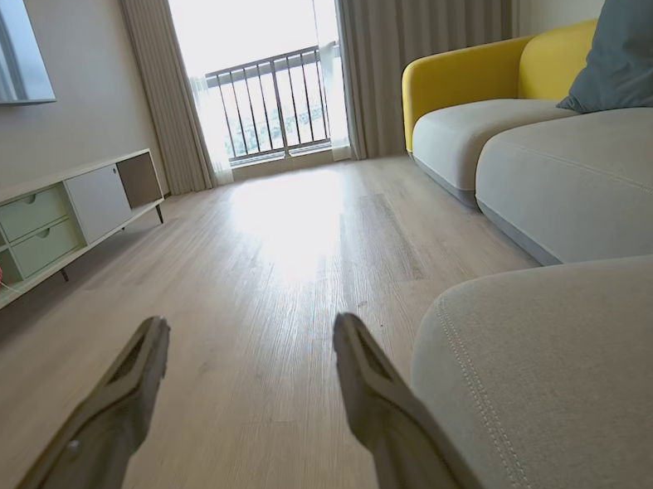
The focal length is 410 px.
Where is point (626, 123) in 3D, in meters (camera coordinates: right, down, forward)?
(0.743, -0.303, 1.178)

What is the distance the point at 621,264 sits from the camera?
496 millimetres

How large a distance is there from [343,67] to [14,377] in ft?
9.816

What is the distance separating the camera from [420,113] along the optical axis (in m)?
2.686

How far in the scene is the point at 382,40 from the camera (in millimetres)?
3247

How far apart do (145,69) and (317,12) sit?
1.411 metres

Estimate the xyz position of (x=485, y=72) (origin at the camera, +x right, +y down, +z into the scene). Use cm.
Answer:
(86.1, -94.6, 250.1)

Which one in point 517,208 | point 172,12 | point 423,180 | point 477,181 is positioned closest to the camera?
point 517,208

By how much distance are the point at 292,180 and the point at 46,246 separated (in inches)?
75.50

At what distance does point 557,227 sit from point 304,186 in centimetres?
195.9

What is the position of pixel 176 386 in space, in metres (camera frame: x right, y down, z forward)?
(-0.365, 0.352, 0.958)

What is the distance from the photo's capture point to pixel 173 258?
1.895 m

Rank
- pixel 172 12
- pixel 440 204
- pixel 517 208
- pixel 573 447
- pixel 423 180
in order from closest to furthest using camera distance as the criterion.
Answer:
1. pixel 573 447
2. pixel 517 208
3. pixel 440 204
4. pixel 423 180
5. pixel 172 12

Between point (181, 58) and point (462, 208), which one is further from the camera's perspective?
point (181, 58)

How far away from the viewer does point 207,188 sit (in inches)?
137.18

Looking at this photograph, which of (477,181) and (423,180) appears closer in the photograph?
(477,181)

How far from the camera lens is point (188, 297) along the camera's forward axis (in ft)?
4.710

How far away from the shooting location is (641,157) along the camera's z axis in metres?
0.892

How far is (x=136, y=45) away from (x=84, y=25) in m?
0.634

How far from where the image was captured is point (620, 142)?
40.28 inches

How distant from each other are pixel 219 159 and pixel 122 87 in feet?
3.106

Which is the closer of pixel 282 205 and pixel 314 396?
pixel 314 396

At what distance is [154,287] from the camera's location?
1.580 metres
